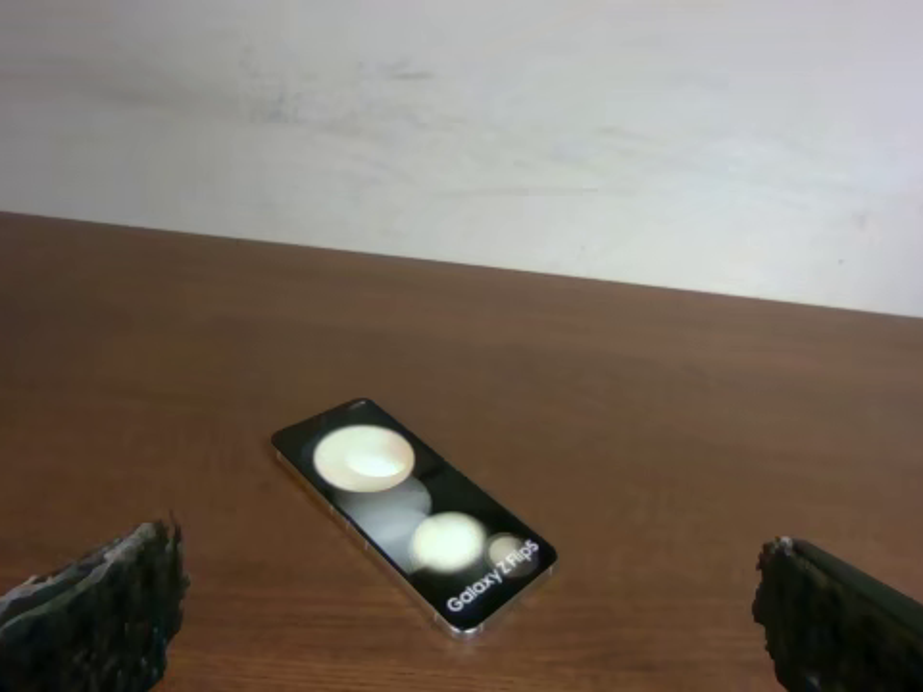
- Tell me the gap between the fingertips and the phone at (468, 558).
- That's about 22.1 cm.
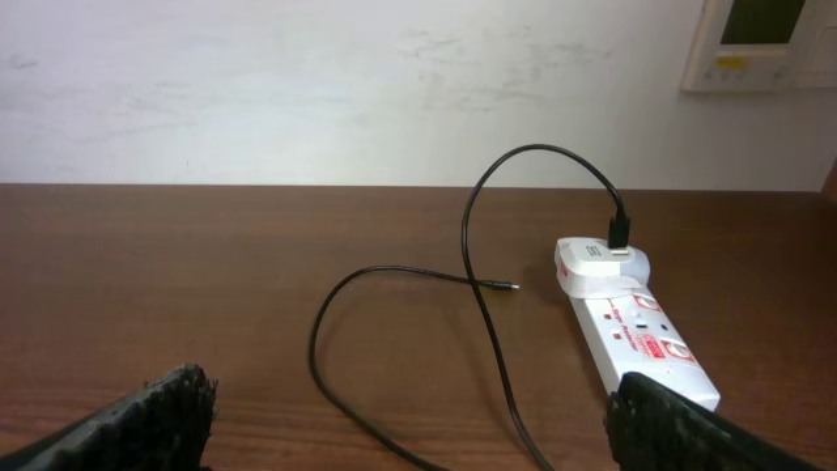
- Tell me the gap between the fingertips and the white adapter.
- That's about 27.6 cm.
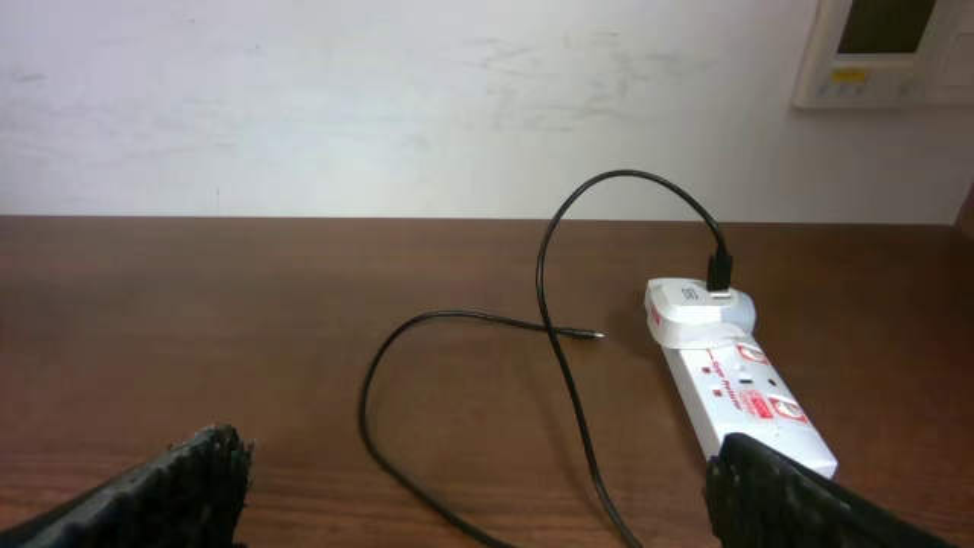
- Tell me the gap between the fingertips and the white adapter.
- That's about 27.3 cm.
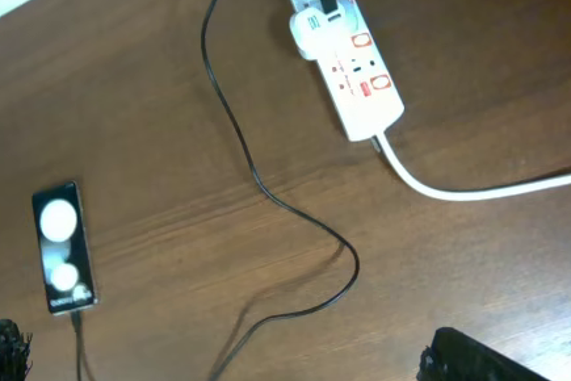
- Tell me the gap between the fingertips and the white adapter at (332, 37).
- That's about 43.2 cm.
